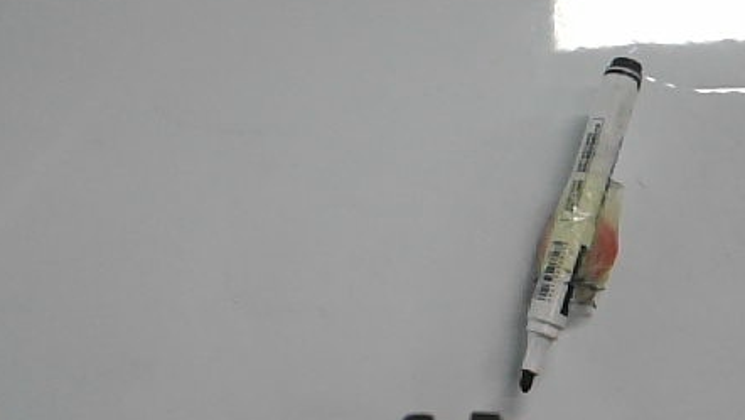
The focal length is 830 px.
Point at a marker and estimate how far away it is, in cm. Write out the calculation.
Position in the image: (587, 188)
Edges: (522, 389), (628, 58)
Size in pixels = √((628 − 522)² + (389 − 58)²) = 348 px
True size ≈ 13.6 cm
Depth = focal length × true size / size in pixels = 830 × 13.6 / 348 = 32.4 cm
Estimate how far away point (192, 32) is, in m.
0.37
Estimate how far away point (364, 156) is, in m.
0.35
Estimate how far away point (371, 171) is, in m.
0.34
